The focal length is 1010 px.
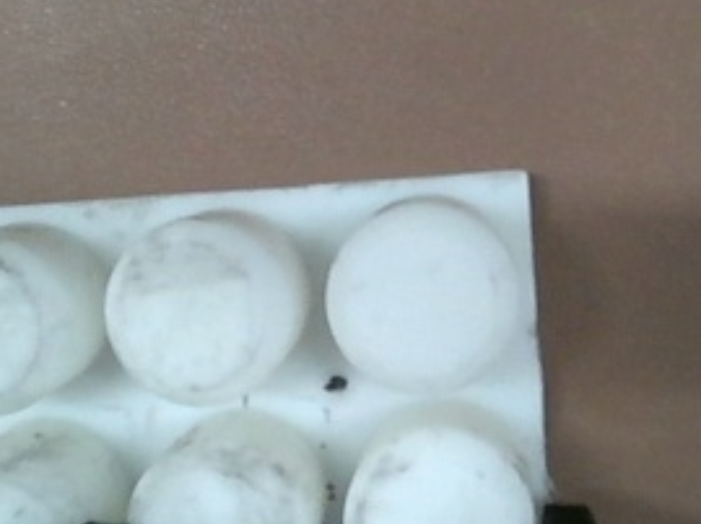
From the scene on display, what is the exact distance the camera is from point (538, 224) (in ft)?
0.511

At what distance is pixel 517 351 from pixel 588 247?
20 millimetres

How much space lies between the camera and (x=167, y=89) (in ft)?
0.529

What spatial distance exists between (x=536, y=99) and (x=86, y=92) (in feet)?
0.236

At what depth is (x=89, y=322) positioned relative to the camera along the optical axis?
0.152 m

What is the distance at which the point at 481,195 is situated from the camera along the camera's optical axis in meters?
0.153

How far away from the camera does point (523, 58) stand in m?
0.153

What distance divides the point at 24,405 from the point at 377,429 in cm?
5.2

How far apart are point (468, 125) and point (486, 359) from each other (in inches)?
1.51

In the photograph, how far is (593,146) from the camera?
15.3 cm

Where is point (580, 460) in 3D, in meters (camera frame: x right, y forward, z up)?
(0.036, 0.160, -0.031)

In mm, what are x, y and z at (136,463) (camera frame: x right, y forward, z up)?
(-33, 162, -31)

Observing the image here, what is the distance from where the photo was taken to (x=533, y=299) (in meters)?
0.152

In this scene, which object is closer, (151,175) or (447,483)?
(447,483)

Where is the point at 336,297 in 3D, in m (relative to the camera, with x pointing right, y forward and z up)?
(-0.002, 0.140, -0.005)

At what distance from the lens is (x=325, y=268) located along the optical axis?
0.510ft

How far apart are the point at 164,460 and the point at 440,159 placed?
61mm

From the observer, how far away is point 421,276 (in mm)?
137

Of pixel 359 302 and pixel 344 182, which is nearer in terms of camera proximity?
pixel 359 302

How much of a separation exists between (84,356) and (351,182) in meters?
0.048

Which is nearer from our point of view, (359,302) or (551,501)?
(359,302)
